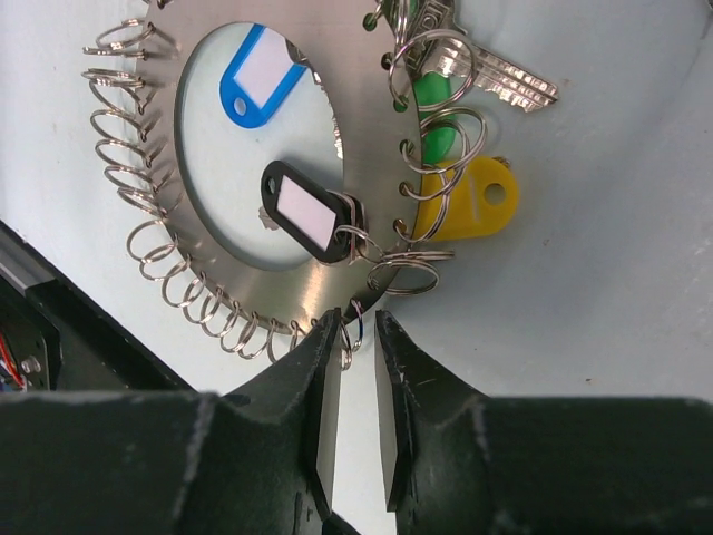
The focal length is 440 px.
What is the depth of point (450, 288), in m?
0.14
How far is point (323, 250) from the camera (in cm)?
14.9
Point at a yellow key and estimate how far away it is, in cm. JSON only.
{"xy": [486, 197], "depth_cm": 12.3}
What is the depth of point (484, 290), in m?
0.14
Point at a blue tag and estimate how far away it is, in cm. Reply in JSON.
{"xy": [261, 75], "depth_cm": 14.9}
